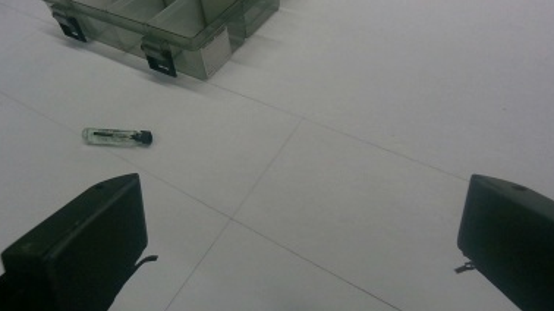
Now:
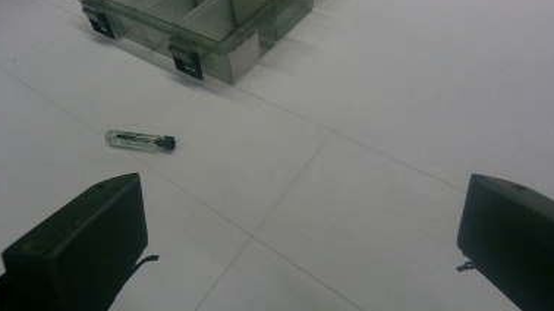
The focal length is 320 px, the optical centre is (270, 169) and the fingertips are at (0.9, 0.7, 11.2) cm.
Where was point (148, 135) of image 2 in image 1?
[125, 131]
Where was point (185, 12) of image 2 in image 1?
[156, 13]
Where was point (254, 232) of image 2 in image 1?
[232, 214]
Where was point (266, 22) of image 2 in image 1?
[234, 20]
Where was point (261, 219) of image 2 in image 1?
[239, 202]
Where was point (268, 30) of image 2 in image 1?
[238, 27]
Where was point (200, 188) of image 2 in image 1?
[178, 178]
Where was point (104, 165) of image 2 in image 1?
[83, 162]
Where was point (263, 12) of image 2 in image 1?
[231, 10]
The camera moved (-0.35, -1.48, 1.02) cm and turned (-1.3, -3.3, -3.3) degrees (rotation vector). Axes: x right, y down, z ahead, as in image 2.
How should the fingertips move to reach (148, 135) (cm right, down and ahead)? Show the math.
Same point in image 1: (125, 131)
Lens distortion: small
With the camera's turn undone = (125, 131) rotated by (1.3, 3.3, 3.3) degrees = (149, 117)
Disparity in y = 117 - 135 = -18 px
Pixels from centre = 117 - 169 = -52 px
Depth = (focal length · move down - pixels from centre · move ahead) / disparity = (320 · (-1.48) - (-52) · 1.02) / (-18) = (-473.6 - (-53.04)) / (-18) = -420.56 / (-18) = 23.4 cm
Right of the camera = (x - centre x) · depth / focal length = (148 - 270) · 23.4 / 320 = -8.9 cm
Down from the camera = (y - centre y) · depth / focal length = (135 - 169) · 23.4 / 320 = -2.5 cm
Offset = (right, down, depth) - fingertips = (-8.9, -2.5, 23.4) - (0.9, 0.7, 11.2) = (-9.8, -3.2, 12.2) cm
Would the fingertips close on that exact spot? no
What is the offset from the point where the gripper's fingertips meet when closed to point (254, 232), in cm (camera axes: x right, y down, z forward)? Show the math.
Same point in image 1: (232, 214)
Lens distortion: small
With the camera's turn undone = (232, 214) rotated by (1.3, 3.3, 3.3) degrees = (248, 205)
Disparity in y = 205 - 232 = -27 px
Pixels from centre = 205 - 169 = 36 px
Depth = (focal length · move down - pixels from centre · move ahead) / disparity = (320 · (-1.48) - 36 · 1.02) / (-27) = (-473.6 - 36.72) / (-27) = -510.32 / (-27) = 18.9 cm
Right of the camera = (x - centre x) · depth / focal length = (254 - 270) · 18.9 / 320 = -0.9 cm
Down from the camera = (y - centre y) · depth / focal length = (232 - 169) · 18.9 / 320 = 3.7 cm
Offset = (right, down, depth) - fingertips = (-0.9, 3.7, 18.9) - (0.9, 0.7, 11.2) = (-1.8, 3.0, 7.7) cm
Would the fingertips close on that exact spot? no
